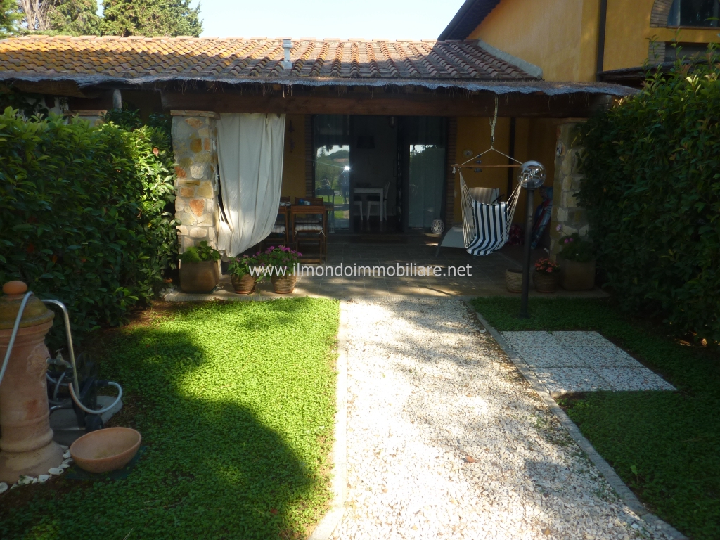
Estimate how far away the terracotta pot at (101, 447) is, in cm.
251.1
